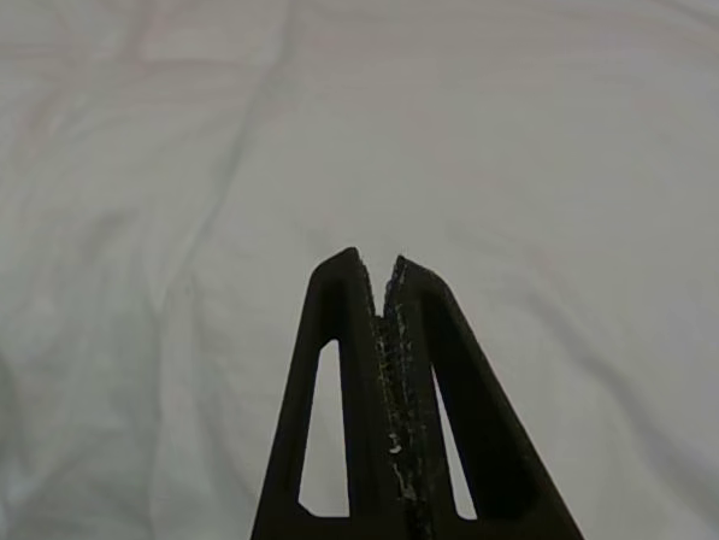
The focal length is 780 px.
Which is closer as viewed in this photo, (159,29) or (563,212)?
(563,212)

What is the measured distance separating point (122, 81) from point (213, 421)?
1.002 ft

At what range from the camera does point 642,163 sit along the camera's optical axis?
42.3 centimetres

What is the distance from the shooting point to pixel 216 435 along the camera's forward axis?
1.260 ft

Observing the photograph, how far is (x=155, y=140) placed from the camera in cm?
49.9

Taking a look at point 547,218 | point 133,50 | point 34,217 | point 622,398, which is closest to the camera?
point 622,398

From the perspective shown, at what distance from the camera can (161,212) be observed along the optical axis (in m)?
0.453

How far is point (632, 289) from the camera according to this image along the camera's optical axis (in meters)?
0.379

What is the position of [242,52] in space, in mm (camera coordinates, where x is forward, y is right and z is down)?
(629, -94, -173)

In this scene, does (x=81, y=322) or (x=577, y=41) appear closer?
(x=81, y=322)

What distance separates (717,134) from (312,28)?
301mm

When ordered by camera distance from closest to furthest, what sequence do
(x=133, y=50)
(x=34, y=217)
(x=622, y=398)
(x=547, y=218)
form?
(x=622, y=398)
(x=547, y=218)
(x=34, y=217)
(x=133, y=50)

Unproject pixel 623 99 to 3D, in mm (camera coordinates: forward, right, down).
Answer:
(458, 151, -97)

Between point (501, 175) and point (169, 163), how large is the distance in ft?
0.665

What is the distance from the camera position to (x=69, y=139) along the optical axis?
1.650 ft

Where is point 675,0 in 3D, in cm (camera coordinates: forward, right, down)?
(56.1, 22.0, -18.7)

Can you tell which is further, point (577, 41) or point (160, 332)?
point (577, 41)

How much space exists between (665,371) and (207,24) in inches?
19.43

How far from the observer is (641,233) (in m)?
0.396

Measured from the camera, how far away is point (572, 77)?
48.0 centimetres

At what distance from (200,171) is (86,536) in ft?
0.746

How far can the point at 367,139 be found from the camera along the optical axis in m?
0.448

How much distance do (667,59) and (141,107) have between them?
340 millimetres
